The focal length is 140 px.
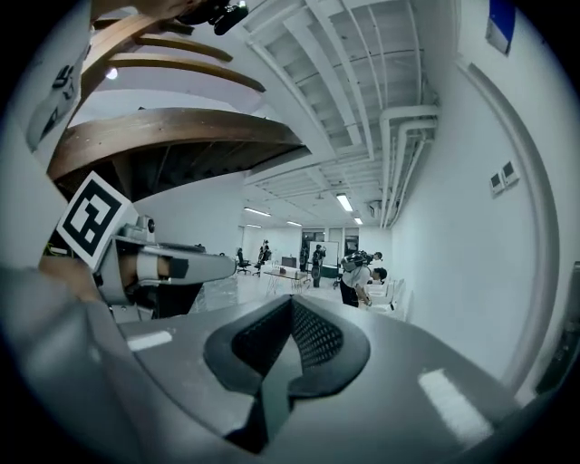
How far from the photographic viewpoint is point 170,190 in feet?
4.067

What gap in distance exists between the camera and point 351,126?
97.9 cm

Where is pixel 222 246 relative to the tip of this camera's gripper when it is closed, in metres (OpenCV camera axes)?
(-1.026, 0.198, 1.763)

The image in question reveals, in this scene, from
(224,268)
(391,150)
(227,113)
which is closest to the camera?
(224,268)

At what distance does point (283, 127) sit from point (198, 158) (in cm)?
75.3

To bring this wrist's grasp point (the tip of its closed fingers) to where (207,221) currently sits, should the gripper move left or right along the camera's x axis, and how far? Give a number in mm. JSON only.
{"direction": "left", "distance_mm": 1148}

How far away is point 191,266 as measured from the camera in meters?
0.105

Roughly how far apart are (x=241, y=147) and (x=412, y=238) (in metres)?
2.672

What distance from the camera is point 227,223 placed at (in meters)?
1.936

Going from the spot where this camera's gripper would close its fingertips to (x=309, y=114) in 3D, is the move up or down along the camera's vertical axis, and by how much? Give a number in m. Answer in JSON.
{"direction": "up", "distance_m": 1.035}

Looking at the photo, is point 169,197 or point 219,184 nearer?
point 169,197

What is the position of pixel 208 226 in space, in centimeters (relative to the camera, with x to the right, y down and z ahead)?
(-114.4, -4.0, 169.2)

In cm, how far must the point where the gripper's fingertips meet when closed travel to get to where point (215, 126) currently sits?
83.6

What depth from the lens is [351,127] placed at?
3.238 feet

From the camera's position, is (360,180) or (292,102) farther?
(360,180)

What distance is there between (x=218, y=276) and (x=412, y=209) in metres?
2.663

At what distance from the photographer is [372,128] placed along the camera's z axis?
1.145 metres

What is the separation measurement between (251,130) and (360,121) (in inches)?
43.37

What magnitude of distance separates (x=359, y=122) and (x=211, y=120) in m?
1.323

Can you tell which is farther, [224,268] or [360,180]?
[360,180]

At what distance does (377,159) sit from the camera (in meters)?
1.664

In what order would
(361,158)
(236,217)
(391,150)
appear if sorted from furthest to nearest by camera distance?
(236,217), (361,158), (391,150)

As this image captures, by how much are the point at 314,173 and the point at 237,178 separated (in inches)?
48.43

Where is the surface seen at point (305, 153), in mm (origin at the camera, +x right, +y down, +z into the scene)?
(167, -941, 1562)

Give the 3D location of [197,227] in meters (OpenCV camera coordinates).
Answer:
(-1.238, -0.015, 1.556)

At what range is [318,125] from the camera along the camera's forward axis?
1083 mm

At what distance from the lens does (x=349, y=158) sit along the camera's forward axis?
4.834 ft
